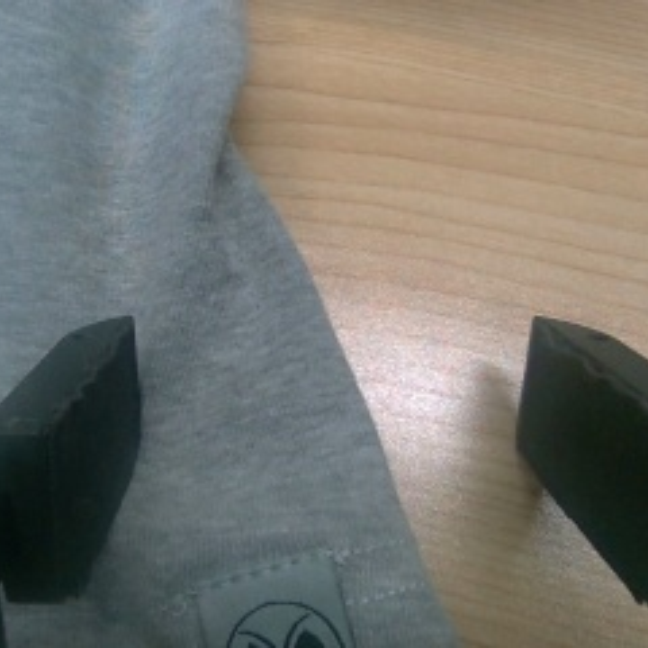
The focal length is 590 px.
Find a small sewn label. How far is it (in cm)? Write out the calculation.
Position in the image: (271, 608)
Edge pixels: (198, 602), (341, 602)
Span in pixels = 341 - 198 = 143 px
True span ≈ 2.0 cm
Distance = focal length * true span / span in pixels = 590 * 2.0 / 143 = 8.3 cm
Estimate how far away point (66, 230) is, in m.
0.12
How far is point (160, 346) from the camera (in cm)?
10.8
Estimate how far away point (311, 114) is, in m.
0.13
